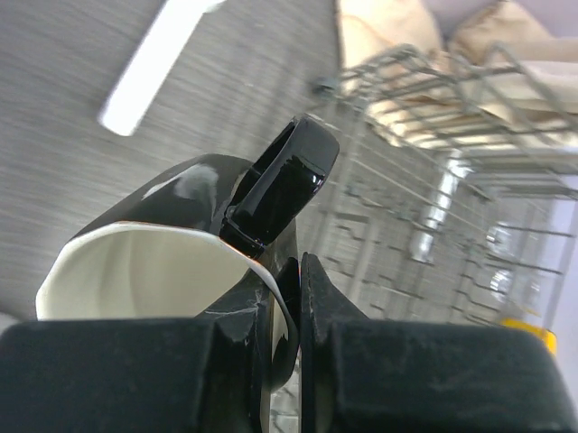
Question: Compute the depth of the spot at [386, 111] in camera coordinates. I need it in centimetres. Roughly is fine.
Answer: 48 cm.

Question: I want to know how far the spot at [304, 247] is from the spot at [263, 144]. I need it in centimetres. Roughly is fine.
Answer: Roughly 15 cm in a straight line.

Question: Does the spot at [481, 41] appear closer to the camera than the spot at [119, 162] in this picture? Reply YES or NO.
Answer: NO

